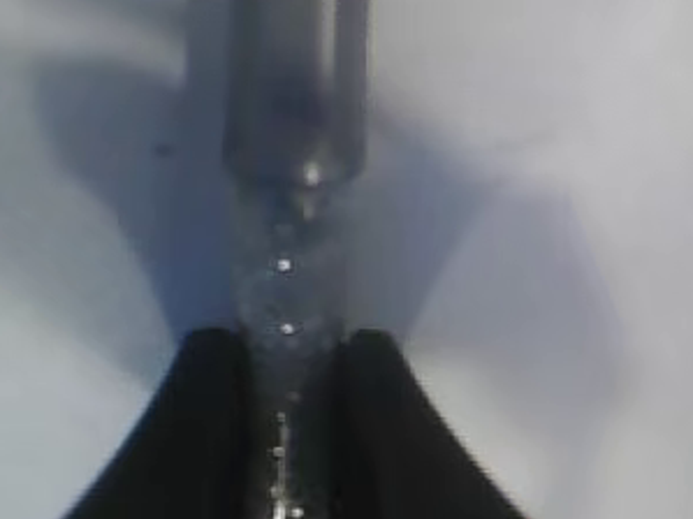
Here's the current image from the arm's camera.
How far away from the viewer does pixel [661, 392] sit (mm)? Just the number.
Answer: 136
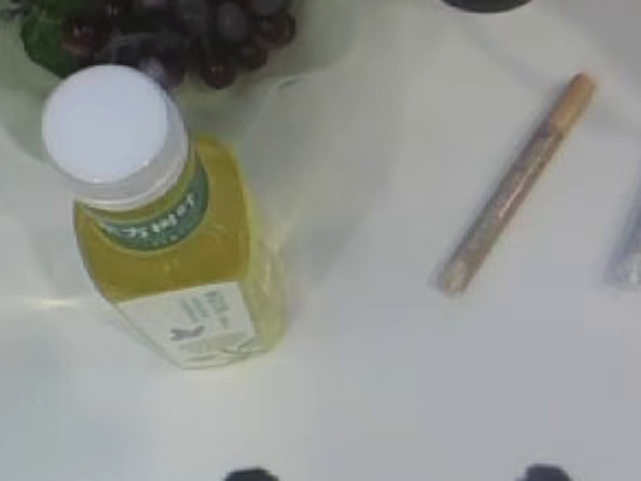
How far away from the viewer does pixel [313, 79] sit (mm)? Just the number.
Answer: 543
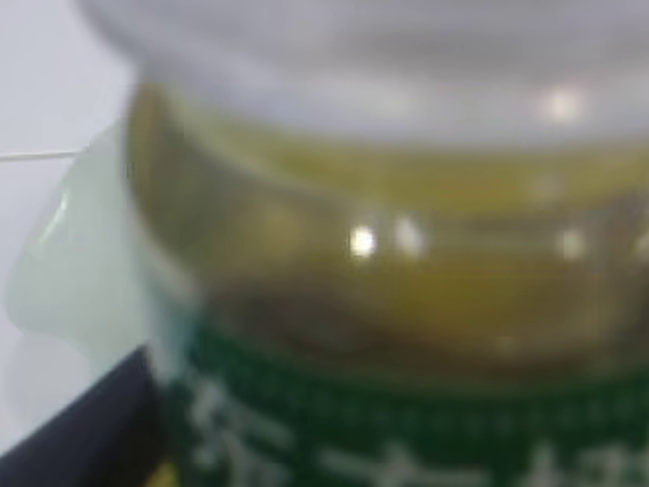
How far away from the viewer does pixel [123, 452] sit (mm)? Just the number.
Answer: 101
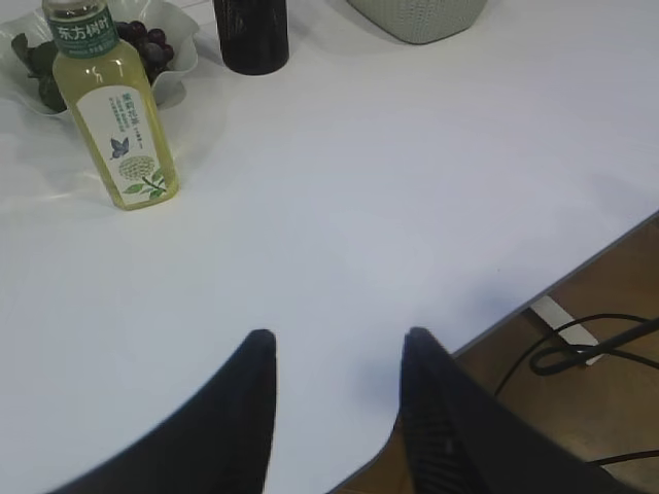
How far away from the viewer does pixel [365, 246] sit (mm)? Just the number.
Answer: 436
